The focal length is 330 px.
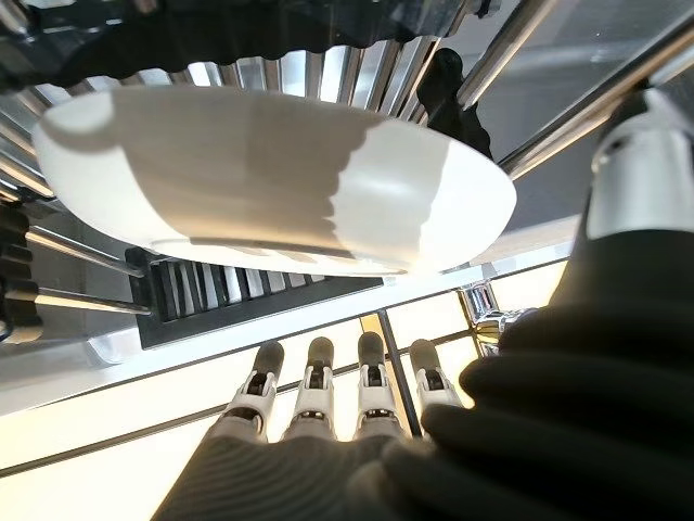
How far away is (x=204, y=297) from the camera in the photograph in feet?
0.885

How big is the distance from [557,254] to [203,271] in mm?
359

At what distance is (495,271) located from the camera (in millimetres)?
354

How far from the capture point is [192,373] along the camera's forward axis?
40.7 cm

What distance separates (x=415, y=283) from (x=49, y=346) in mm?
302

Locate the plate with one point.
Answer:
[271, 179]

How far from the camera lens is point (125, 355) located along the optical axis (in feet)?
0.896

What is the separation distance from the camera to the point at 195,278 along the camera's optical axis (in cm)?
26.9

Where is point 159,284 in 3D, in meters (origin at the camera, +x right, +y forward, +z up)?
(-0.143, 0.262, -0.017)

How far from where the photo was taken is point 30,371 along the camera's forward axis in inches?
8.26

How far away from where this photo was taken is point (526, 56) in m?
0.364

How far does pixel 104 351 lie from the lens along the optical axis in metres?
0.269

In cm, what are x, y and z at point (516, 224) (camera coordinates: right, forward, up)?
(18.2, 34.3, 4.1)
